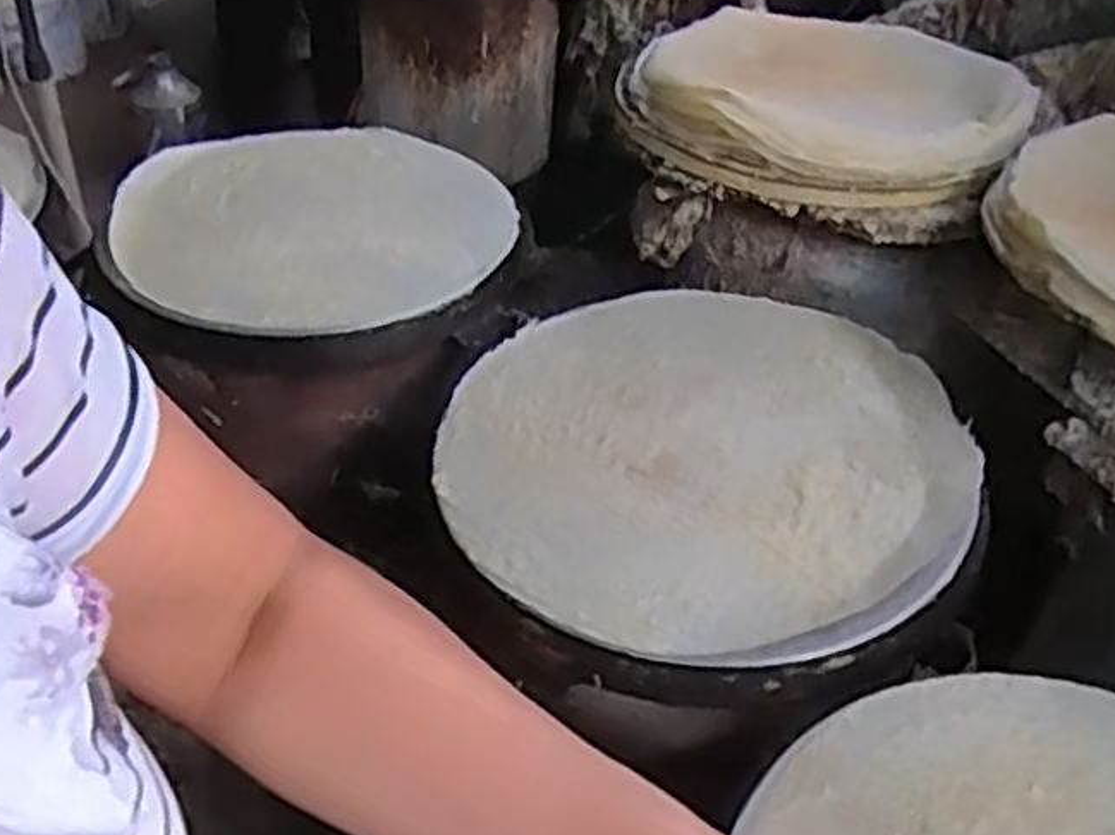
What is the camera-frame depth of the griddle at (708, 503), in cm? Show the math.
Edges: (432, 479), (984, 479)
Physical span parallel to the image plane ≈ 38.6 cm
Apparent span = 984 - 432 = 552 px
Focal length ≈ 1070 px
Distance from the camera = focal length × physical span / apparent span = 1070 × 38.6 / 552 = 74.8 cm
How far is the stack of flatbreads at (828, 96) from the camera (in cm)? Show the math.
Edges: (615, 88), (1026, 136)
Physical span parallel to the image plane ≈ 40.2 cm
Apparent span = √((1026 - 615)² + (136 - 88)²) = 414 px
Distance from the camera = focal length × physical span / apparent span = 1070 × 40.2 / 414 = 103.9 cm
